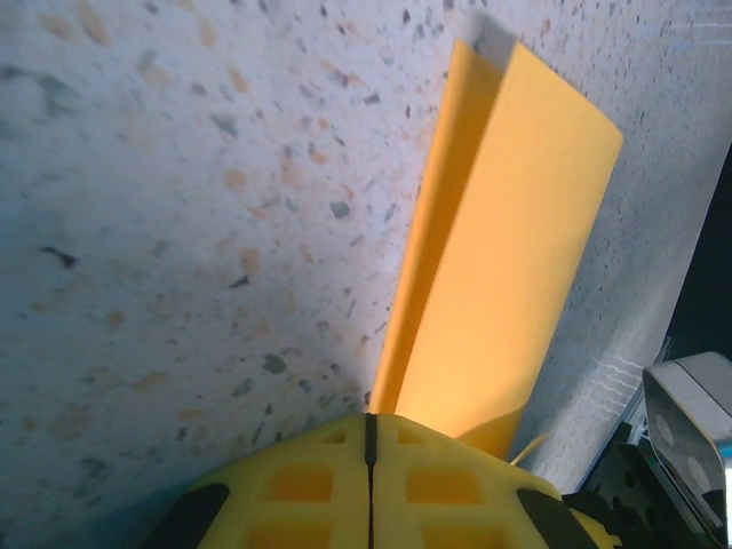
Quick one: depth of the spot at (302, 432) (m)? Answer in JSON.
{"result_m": 0.080}
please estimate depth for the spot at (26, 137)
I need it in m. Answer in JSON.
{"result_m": 0.040}
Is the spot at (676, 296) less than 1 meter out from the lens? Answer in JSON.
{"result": true}
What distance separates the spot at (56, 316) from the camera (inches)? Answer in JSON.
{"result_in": 1.8}
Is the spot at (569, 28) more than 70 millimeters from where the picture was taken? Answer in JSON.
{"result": true}
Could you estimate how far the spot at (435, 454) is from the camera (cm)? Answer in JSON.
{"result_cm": 7.2}
